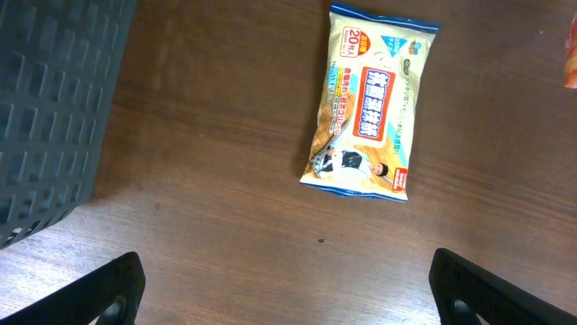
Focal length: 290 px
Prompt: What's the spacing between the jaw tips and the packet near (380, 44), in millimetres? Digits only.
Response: 330

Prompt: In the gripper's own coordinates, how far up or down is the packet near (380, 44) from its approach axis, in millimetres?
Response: up 46

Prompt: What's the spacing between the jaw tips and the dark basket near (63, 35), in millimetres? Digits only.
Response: 280

